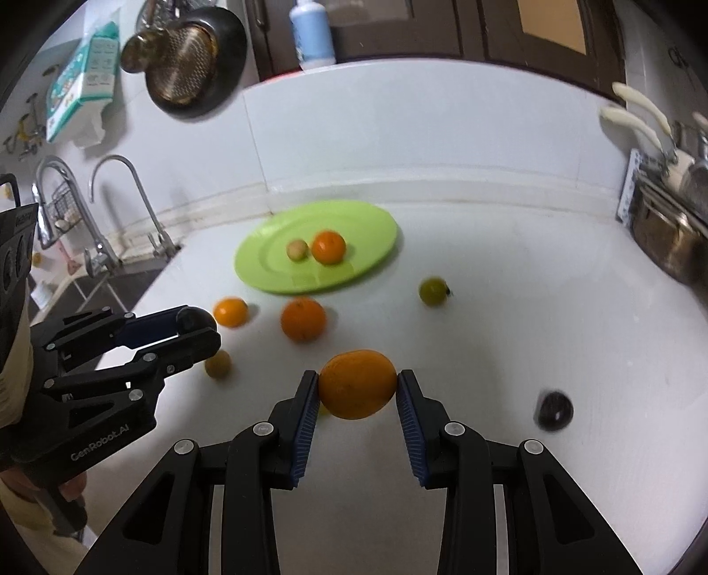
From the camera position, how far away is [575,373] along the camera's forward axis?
17.5cm

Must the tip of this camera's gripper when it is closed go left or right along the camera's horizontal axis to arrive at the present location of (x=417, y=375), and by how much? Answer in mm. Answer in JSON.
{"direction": "right", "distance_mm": 46}

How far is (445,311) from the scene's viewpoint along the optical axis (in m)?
0.250

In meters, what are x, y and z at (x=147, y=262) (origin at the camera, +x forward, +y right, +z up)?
(0.482, -0.481, 0.094)

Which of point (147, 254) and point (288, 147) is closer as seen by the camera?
point (288, 147)

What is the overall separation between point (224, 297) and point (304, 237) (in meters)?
0.142

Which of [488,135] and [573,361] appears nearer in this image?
[573,361]

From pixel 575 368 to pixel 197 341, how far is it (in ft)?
0.938

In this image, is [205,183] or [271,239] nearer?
[271,239]

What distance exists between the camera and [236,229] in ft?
1.503

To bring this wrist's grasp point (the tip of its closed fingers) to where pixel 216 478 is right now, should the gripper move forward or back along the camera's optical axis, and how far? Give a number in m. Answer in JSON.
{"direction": "back", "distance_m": 0.071}

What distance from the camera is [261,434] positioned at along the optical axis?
7.0cm

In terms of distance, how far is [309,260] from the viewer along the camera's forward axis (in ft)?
1.091

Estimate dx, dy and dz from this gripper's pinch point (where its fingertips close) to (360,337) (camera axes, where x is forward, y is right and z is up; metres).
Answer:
(0.111, 0.002, 0.007)

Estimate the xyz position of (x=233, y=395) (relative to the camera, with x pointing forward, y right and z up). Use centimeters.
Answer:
(21.0, -10.8, -8.0)

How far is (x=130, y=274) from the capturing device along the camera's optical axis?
0.467 meters

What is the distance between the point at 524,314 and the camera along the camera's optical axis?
232 millimetres

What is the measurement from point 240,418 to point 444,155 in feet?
1.466

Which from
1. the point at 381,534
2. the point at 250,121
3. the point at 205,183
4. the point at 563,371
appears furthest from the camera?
the point at 205,183

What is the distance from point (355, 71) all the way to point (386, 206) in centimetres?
23.2

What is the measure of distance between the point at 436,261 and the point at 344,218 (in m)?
0.162

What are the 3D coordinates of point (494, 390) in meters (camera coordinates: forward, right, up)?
(0.184, 0.105, -0.067)

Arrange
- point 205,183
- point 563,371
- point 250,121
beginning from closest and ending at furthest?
point 563,371, point 250,121, point 205,183

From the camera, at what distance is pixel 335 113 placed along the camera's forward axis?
0.349 metres

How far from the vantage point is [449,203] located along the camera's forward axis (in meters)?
0.418

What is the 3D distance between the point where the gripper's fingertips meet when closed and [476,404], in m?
0.107

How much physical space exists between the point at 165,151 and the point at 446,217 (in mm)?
557
